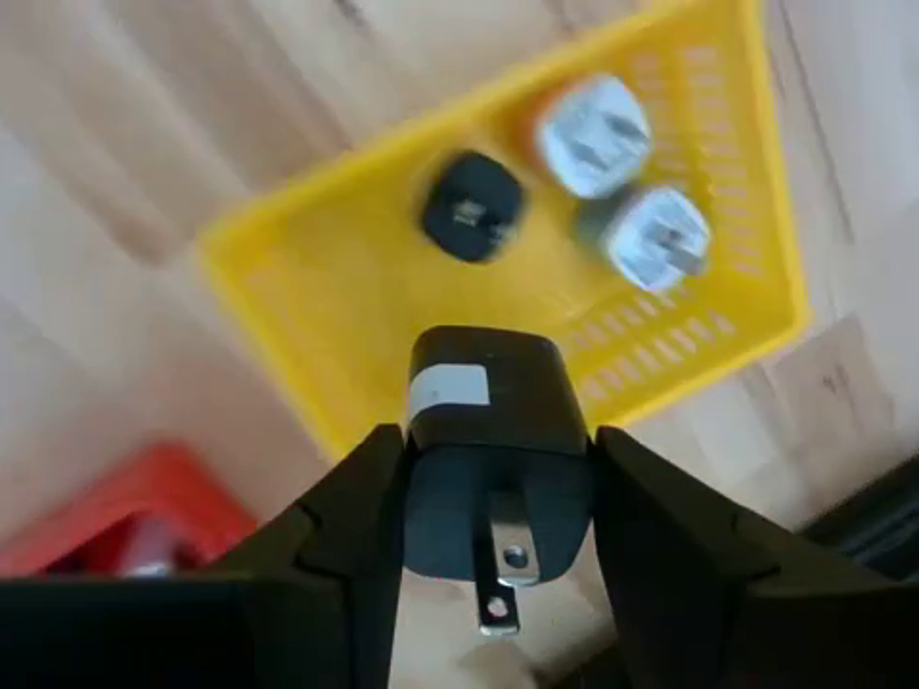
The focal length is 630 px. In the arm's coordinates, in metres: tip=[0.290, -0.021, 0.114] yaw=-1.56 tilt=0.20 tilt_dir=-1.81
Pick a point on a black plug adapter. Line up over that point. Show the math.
Black plug adapter: at (479, 450)
Spot straight below the gripper: (501, 453)
Offset right in the image ≈ -0.008 m
Offset up in the image ≈ 0.010 m
Image right, in the arm's axes = (cos(yaw), sin(yaw)) = (cos(-1.56), sin(-1.56)) = (0.011, -1.000)
Image up, in the arm's axes = (-sin(yaw), cos(yaw)) = (1.000, 0.011)
Move = offset right · image right + offset up · image up = -0.008 · (0.011, -1.000) + 0.010 · (1.000, 0.011) = (0.010, 0.008) m
New position = tip + move = (0.290, -0.021) + (0.010, 0.008) = (0.300, -0.013) m
Distance to move = √(0.010² + 0.008²) = 0.013 m
Lined up to begin with (within 0.02 m)? 0.013 < 0.02, so yes
